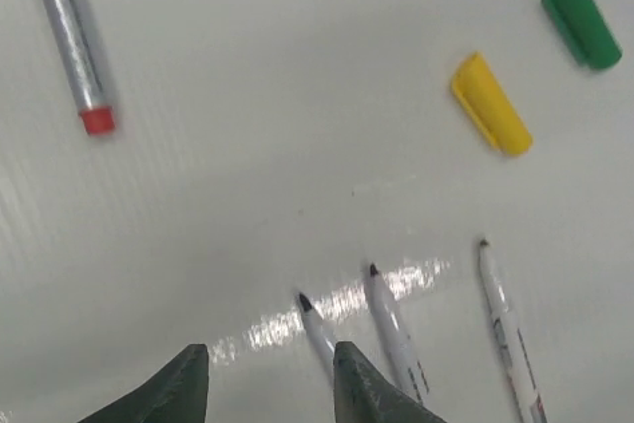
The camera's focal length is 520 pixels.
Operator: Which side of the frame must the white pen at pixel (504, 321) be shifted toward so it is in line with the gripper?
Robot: Left
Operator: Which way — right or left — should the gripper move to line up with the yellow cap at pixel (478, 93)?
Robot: Right
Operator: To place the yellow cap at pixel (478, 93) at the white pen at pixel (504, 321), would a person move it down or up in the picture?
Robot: Down
